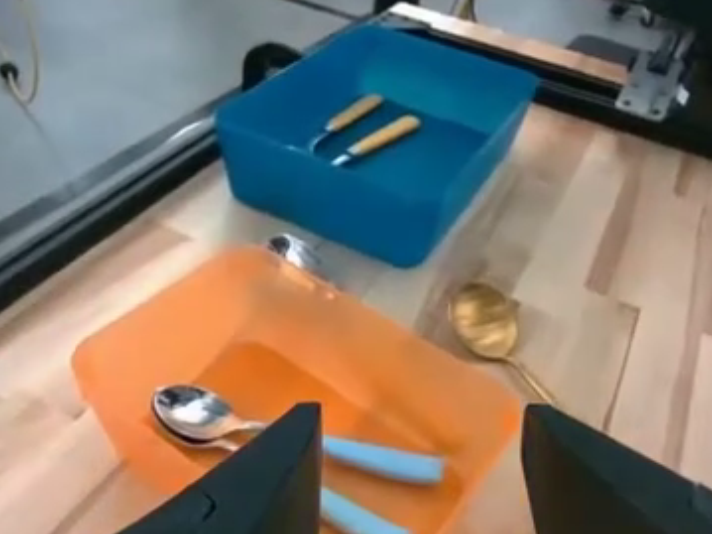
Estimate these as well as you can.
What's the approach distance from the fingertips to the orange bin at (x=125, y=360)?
20.6 cm.
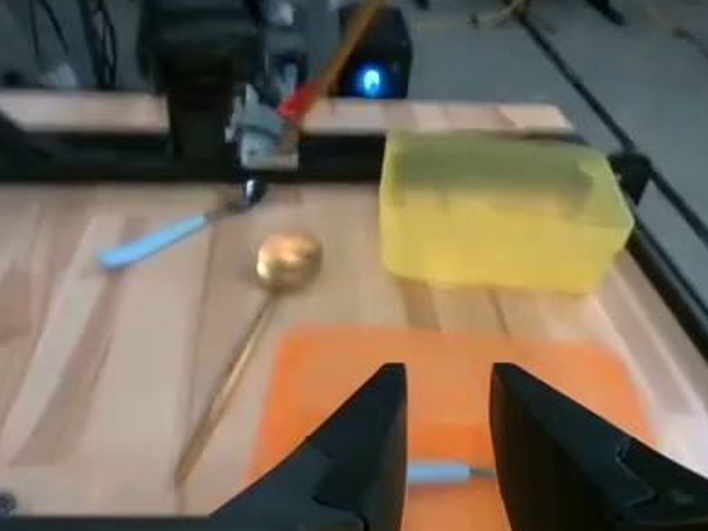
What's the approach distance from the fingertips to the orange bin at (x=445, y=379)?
21.8 cm.
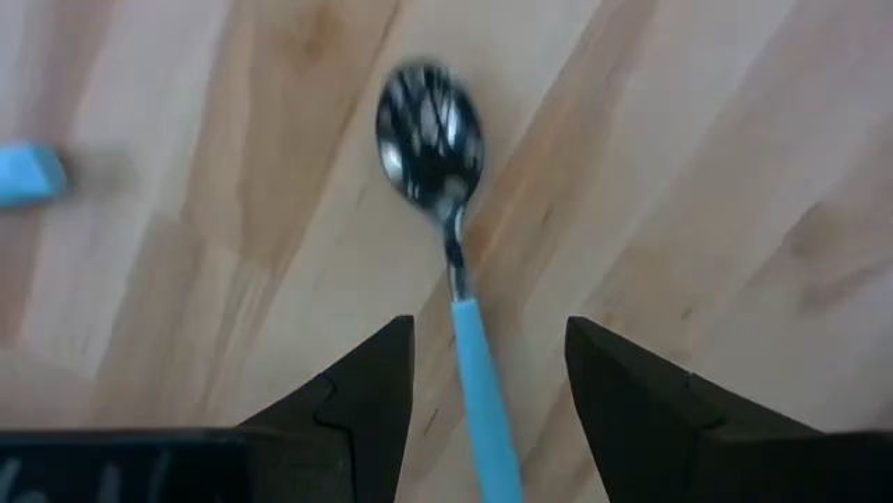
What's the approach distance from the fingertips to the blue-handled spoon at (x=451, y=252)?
3.2 cm.
